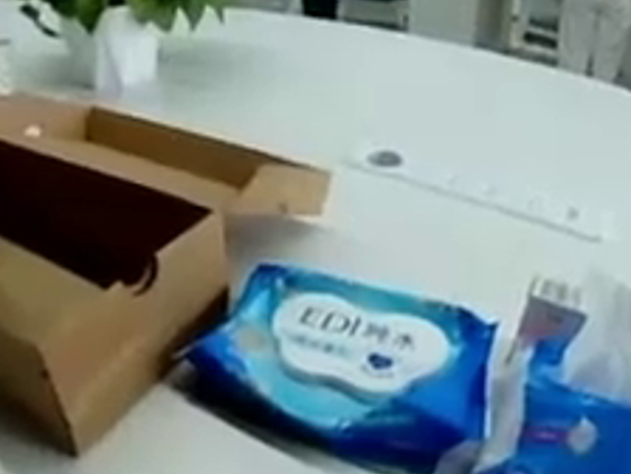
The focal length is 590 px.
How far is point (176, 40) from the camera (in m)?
1.100
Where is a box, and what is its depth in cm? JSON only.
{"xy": [57, 165], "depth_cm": 45.4}
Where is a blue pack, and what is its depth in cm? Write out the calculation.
Position in the image: (356, 368)
Edge pixels: (209, 333), (483, 401)
Size in pixels = sqrt((483 - 209)^2 + (401 - 333)^2) = 282 px
True size: about 16.8 cm
Distance from the camera = focal length * true size / size in pixels = 590 * 16.8 / 282 = 35.1 cm
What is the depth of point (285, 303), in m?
0.388
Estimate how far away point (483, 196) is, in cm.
57.6
